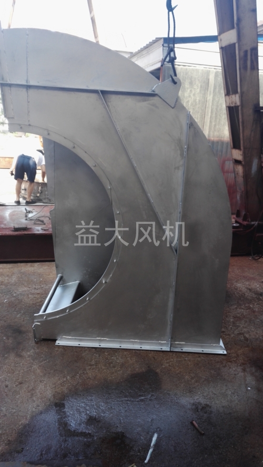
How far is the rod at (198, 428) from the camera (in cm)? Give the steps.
Edge pixels: (191, 420), (203, 435)
Physical size ≈ 9.9 cm
Size in pixels = √((203 - 191)² + (435 - 420)²) = 19 px
Focal length ≈ 330 px
Distance from the camera = focal length × physical size / size in pixels = 330 × 9.9 / 19 = 171.9 cm
